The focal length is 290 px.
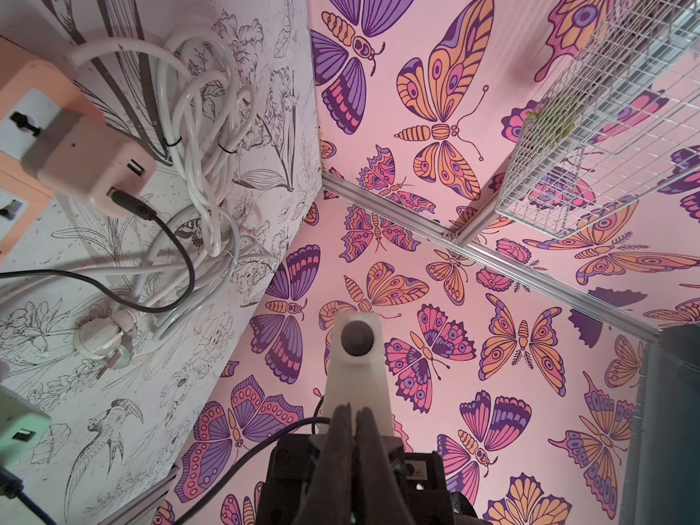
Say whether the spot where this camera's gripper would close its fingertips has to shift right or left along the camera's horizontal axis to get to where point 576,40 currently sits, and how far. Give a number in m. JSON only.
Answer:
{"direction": "right", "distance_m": 0.257}

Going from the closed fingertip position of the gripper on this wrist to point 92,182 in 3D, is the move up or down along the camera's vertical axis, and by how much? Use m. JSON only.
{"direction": "up", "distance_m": 0.088}

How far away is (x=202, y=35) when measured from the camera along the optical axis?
0.249 metres

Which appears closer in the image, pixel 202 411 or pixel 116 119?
pixel 116 119

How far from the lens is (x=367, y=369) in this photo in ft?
0.635

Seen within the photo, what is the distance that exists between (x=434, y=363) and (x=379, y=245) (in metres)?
0.314

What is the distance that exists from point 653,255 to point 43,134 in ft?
2.754

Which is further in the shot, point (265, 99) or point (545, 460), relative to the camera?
point (545, 460)

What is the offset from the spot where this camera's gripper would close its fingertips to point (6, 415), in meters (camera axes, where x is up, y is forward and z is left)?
(-0.031, 0.071, 0.192)

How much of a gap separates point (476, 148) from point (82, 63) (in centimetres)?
52.3

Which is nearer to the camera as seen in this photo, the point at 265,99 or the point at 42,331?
the point at 42,331

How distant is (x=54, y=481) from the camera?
323mm

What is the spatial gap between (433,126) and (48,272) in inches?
21.05

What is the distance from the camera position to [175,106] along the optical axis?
253 mm

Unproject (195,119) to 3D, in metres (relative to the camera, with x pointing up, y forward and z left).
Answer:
(0.125, 0.275, 0.144)

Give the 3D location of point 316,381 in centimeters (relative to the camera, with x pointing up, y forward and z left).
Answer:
(-26.4, 70.5, 8.0)

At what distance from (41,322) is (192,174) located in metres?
0.164

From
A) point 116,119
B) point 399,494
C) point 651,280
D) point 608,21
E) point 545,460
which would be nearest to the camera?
point 399,494

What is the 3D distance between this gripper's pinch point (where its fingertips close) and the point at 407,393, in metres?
0.666

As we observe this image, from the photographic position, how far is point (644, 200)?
1.520ft

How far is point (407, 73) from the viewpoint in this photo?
0.457 m

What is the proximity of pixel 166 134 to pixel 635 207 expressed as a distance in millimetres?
675

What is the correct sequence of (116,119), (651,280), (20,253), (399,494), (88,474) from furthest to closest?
(651,280) > (88,474) > (116,119) > (20,253) > (399,494)

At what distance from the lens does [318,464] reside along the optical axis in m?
0.072

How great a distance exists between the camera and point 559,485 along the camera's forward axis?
2.167ft

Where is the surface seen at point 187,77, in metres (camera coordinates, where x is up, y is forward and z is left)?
(0.146, 0.247, 0.136)

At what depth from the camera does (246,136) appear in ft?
1.276
